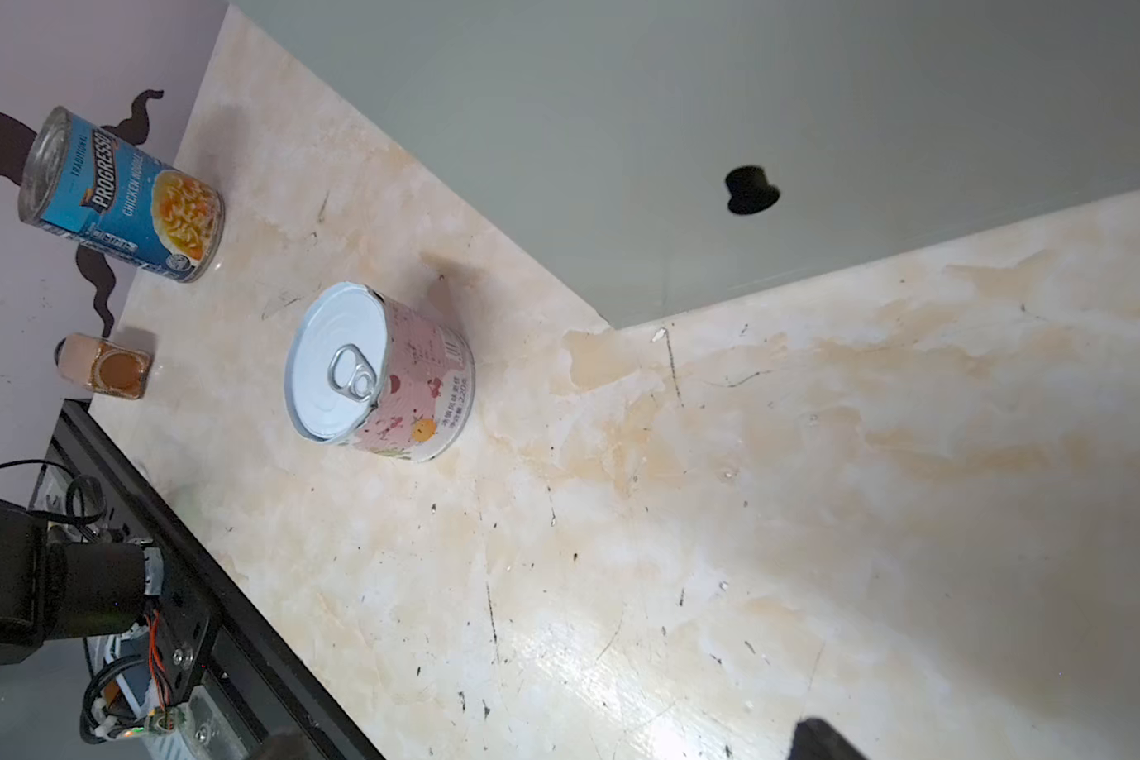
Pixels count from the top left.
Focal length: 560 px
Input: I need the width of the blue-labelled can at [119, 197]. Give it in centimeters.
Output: Approx. 8.2 cm
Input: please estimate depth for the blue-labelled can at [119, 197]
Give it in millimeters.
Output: Approx. 418 mm
